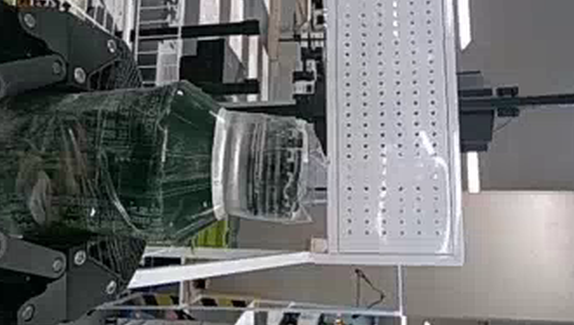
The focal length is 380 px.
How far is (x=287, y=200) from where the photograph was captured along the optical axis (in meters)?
0.125

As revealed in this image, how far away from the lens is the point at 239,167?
0.407 ft

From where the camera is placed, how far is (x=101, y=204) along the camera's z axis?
124mm

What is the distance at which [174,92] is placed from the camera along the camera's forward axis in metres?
0.123

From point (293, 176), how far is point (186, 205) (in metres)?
0.036

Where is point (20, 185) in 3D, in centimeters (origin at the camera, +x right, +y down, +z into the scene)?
(-9.3, 0.8, 12.8)

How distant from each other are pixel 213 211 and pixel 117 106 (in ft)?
0.154

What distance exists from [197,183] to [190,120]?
0.020 metres

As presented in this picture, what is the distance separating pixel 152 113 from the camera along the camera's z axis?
12.0cm

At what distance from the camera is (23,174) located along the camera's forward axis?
0.128 metres

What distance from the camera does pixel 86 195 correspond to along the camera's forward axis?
4.90 inches

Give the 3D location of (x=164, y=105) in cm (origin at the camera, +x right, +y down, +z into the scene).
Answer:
(-3.9, -1.8, 12.1)

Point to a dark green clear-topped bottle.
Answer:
[80, 165]

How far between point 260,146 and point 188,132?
2.3 cm

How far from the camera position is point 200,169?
0.395ft
